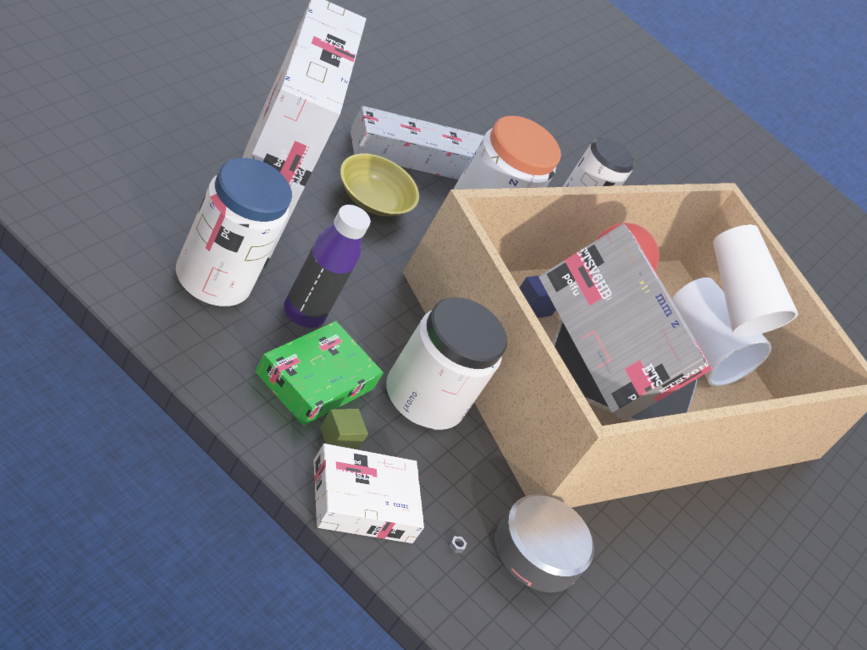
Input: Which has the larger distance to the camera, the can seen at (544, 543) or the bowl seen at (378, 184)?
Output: Comparing how far the can seen at (544, 543) and the bowl seen at (378, 184) are from the camera, the farther is the bowl.
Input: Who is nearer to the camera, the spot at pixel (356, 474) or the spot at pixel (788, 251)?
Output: From the camera's viewpoint, the closer of the spot at pixel (356, 474) and the spot at pixel (788, 251) is the spot at pixel (356, 474).
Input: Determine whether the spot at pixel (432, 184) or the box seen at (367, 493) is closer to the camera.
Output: Looking at the spot at pixel (432, 184) and the box seen at (367, 493), what sits nearer the lens is the box seen at (367, 493).
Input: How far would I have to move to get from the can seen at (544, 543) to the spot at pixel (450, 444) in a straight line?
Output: Between the can seen at (544, 543) and the spot at pixel (450, 444), the distance is 0.14 m.
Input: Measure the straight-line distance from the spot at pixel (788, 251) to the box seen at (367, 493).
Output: The actual distance between the spot at pixel (788, 251) and the box seen at (367, 493) is close to 0.81 m.
